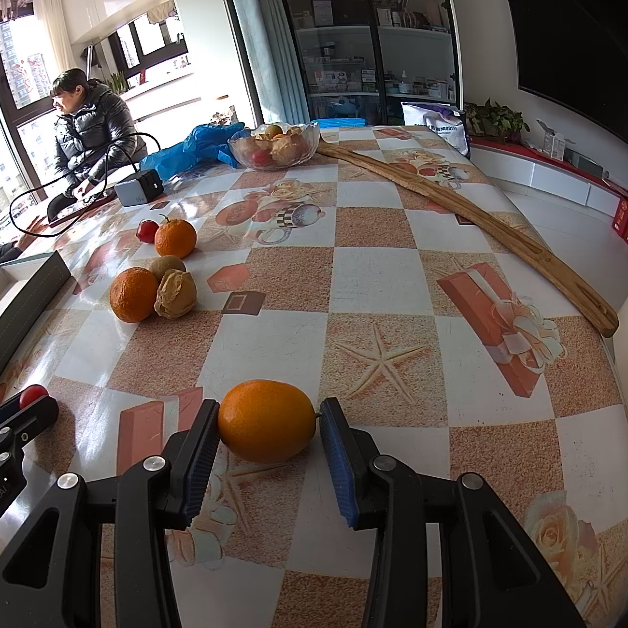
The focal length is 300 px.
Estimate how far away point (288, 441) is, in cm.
10.1
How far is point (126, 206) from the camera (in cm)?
38.1
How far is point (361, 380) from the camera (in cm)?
13.4
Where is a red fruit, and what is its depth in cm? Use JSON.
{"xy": [35, 391], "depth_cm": 14.8}
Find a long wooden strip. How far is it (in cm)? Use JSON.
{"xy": [392, 173], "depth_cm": 26.6}
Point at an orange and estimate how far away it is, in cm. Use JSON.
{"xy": [266, 419], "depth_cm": 10.0}
